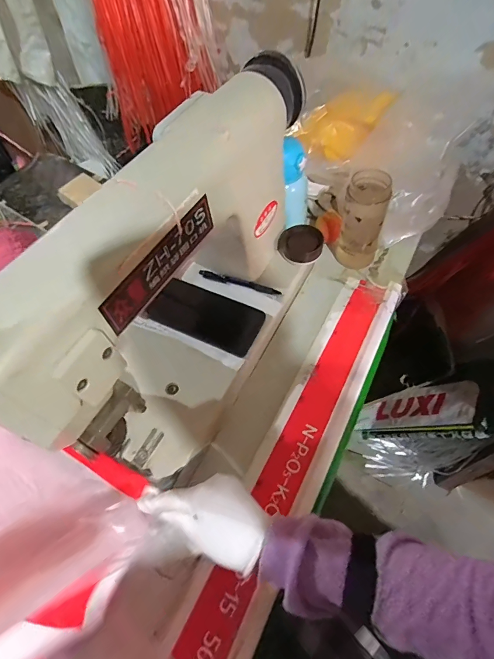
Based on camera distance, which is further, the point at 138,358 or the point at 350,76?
the point at 350,76

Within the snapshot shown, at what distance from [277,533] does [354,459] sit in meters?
0.832

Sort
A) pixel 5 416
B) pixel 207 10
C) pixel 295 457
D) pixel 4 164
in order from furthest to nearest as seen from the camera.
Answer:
pixel 4 164 → pixel 207 10 → pixel 295 457 → pixel 5 416

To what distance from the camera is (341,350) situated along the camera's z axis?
55.7 centimetres

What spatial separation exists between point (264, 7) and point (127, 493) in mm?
963

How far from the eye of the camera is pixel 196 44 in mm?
805

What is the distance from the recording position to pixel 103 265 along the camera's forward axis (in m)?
0.300

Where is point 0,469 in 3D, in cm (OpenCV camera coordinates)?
(-30.9, 17.6, 46.2)

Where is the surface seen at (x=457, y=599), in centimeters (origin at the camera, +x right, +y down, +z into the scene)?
(16.4, 21.1, 28.7)

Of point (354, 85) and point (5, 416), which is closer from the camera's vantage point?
point (5, 416)

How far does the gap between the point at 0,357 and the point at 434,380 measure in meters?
0.992

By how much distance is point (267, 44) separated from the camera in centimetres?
83.3

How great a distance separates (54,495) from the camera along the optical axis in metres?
0.430

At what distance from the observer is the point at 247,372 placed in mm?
508

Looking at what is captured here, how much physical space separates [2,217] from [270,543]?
1369 mm

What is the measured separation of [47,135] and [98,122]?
0.281 metres

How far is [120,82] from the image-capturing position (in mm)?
869

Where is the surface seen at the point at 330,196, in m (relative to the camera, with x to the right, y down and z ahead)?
(0.162, -0.259, 0.712)

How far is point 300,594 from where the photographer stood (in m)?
0.332

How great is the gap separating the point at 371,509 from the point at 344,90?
3.440ft

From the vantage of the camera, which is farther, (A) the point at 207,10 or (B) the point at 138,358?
(A) the point at 207,10

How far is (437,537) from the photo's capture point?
38.35 inches

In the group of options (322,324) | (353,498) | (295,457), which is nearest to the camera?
(295,457)
